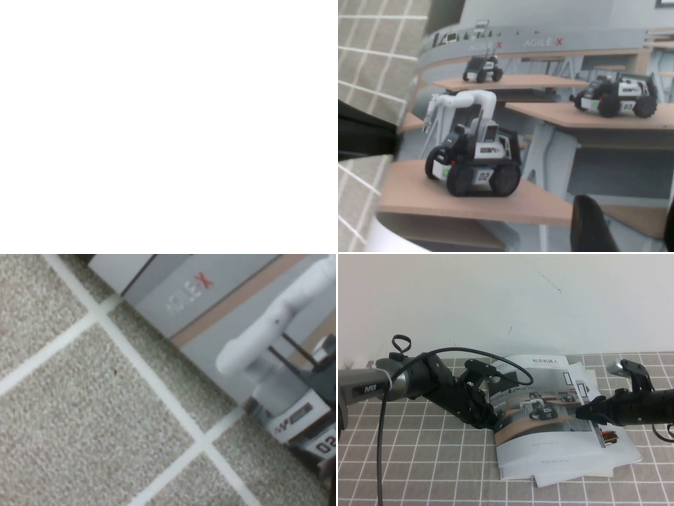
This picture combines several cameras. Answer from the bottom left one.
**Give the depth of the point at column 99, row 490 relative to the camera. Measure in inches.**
4.5 in

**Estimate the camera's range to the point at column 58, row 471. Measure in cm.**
11.4 cm

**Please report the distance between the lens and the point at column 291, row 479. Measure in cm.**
12.6 cm

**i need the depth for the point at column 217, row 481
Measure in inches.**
4.8 in

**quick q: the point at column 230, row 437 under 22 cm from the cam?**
Yep

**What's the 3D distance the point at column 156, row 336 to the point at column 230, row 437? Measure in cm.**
3.0 cm

